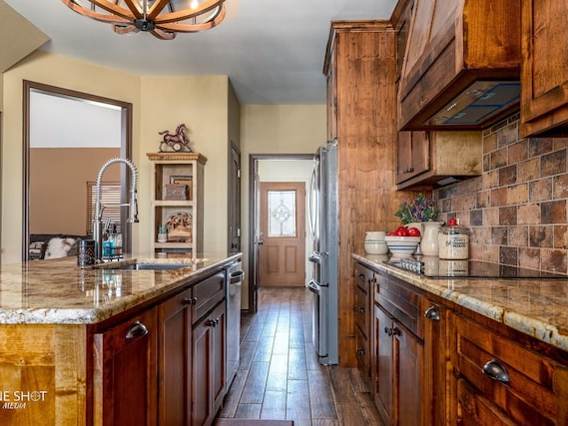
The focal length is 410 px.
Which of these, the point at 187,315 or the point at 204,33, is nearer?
the point at 187,315

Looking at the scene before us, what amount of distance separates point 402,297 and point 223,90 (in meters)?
3.39

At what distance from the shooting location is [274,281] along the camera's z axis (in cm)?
771

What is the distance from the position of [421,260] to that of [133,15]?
2148mm

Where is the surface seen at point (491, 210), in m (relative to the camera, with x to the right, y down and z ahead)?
(1.14, -0.02, 2.25)

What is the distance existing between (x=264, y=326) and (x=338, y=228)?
1.82 metres

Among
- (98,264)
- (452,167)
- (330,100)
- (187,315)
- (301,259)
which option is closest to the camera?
(187,315)

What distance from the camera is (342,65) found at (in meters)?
3.28

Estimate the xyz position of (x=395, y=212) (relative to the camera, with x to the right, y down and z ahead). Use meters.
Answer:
(0.88, -0.01, 3.21)

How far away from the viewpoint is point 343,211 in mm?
3240

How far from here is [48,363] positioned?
93 centimetres

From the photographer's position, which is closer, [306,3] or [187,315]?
[187,315]

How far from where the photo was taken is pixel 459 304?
1.17 meters

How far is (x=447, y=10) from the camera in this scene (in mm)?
1668

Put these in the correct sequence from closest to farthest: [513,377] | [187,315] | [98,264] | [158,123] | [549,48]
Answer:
[513,377] < [549,48] < [187,315] < [98,264] < [158,123]

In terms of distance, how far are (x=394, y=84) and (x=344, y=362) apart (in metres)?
2.23

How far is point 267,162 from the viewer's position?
25.9 ft

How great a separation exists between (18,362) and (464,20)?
1.70m

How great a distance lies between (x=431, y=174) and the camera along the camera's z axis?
2427 mm

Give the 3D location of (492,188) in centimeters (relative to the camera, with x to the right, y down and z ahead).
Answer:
(114, -14, 224)

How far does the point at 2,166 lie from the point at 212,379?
9.72 ft

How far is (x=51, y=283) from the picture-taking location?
1289 millimetres

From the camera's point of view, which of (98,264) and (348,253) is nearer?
(98,264)
